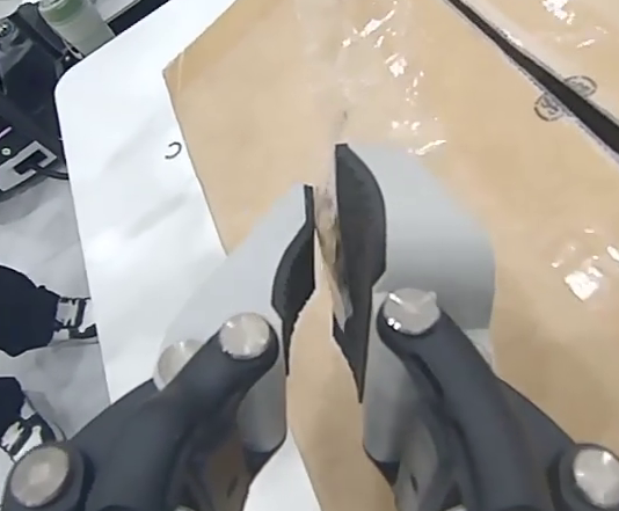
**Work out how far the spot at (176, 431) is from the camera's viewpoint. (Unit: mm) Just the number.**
76

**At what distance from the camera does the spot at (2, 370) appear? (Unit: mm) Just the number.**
1368

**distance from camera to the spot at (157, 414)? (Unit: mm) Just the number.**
78

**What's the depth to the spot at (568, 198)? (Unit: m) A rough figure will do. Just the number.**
0.15

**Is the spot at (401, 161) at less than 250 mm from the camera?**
Yes.

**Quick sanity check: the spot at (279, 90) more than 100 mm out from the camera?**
Yes.

